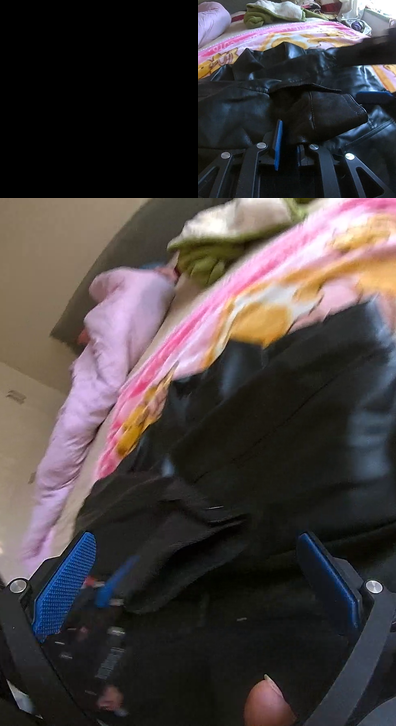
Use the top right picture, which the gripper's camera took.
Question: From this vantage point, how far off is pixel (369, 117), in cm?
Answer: About 16.9 centimeters.

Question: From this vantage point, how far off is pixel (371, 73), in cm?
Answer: About 22.9 centimeters.

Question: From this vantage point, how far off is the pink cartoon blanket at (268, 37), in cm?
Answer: About 43.6 centimeters.

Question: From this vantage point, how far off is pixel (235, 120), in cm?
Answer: About 12.9 centimeters.

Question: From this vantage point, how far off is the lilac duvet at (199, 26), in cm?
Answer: About 43.0 centimeters.

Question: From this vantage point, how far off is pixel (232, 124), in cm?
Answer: About 12.6 centimeters.

